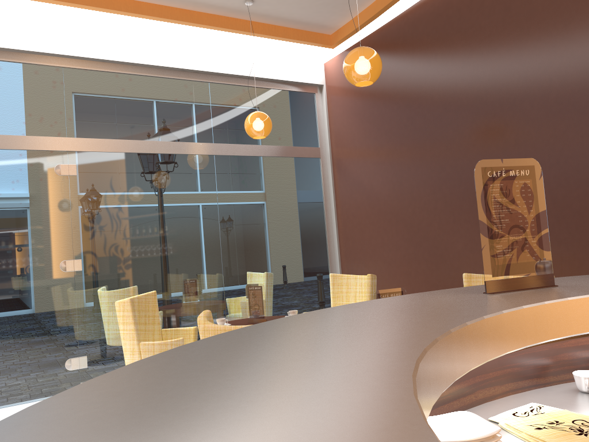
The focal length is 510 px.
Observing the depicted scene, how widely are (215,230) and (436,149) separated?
8.81ft

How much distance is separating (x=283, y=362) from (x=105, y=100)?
542cm

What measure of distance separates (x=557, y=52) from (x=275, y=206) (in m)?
3.64

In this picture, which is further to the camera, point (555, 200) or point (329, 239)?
point (329, 239)

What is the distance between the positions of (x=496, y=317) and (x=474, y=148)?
396 centimetres

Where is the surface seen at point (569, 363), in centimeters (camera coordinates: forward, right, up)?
(153, 83, -43)

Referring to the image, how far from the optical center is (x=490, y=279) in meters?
1.57

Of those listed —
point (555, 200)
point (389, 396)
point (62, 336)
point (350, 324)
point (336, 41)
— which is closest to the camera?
point (389, 396)

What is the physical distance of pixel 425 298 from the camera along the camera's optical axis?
5.15 feet

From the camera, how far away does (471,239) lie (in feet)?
16.1

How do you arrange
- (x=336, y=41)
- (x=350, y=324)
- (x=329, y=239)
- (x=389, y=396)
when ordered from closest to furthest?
1. (x=389, y=396)
2. (x=350, y=324)
3. (x=336, y=41)
4. (x=329, y=239)

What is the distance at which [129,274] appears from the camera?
219 inches

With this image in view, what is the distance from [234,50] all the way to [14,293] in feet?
12.2

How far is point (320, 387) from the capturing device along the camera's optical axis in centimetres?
66

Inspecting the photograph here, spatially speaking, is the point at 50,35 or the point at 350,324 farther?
the point at 50,35

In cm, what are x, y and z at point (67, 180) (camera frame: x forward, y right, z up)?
(533, -237, 42)

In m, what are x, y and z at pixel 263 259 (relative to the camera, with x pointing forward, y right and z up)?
(6.40, -0.39, -0.49)

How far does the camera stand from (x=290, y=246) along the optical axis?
6.61 metres

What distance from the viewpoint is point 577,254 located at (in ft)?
12.7

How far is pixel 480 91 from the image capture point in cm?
471

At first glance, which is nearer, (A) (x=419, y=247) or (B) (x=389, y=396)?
(B) (x=389, y=396)

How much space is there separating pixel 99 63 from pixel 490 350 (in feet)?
18.1

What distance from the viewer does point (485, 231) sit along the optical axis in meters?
1.57
